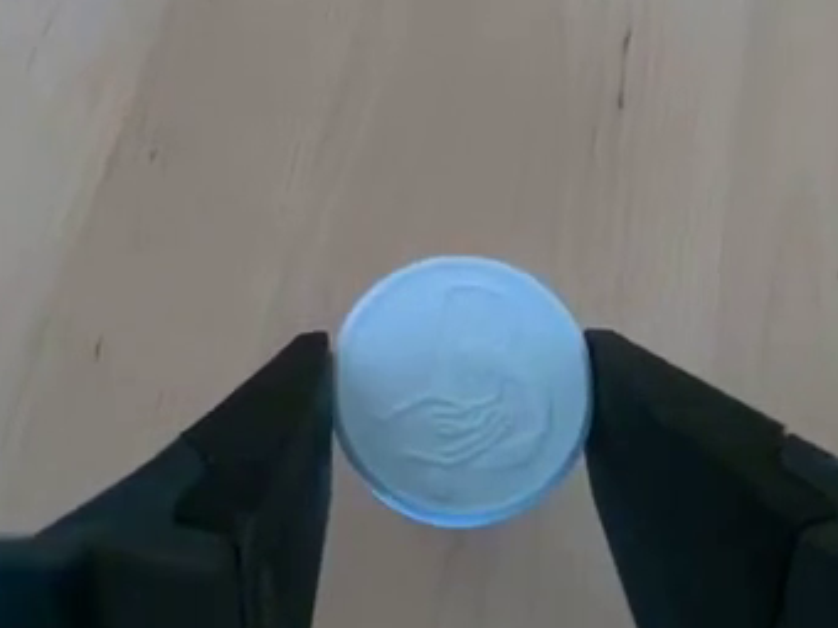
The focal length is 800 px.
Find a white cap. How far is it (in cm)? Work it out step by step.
Pixel: (459, 338)
Endpoints: (463, 257), (463, 525)
Apparent span = 525 - 257 = 268 px
True span ≈ 3.3 cm
Depth = focal length · true span / apparent span = 800 · 3.3 / 268 = 9.9 cm
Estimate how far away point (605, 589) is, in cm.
15.3
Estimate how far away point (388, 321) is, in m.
0.10
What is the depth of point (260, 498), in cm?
6.3
